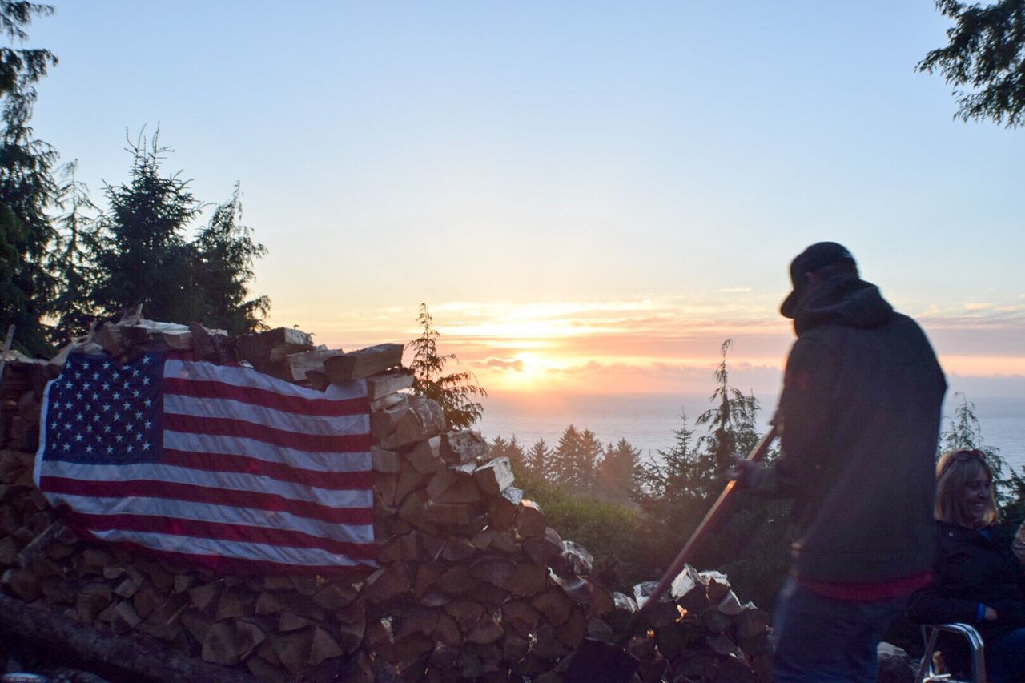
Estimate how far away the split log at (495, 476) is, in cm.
412.5
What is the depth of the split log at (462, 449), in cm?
438.7
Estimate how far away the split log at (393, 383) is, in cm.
441.4
